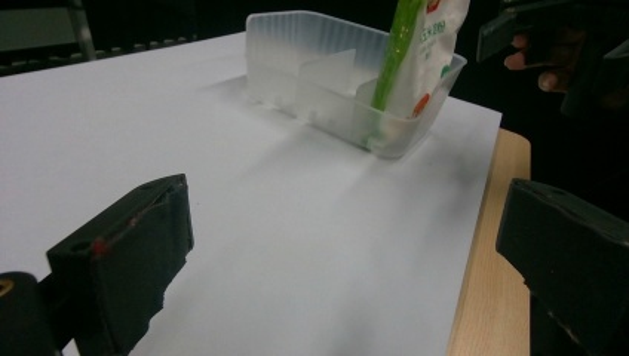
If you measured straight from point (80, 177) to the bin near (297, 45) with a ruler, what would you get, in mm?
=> 324 millimetres
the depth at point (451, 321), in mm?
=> 198 millimetres
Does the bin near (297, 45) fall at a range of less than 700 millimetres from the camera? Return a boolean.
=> True
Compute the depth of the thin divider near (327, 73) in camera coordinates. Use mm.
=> 396 millimetres
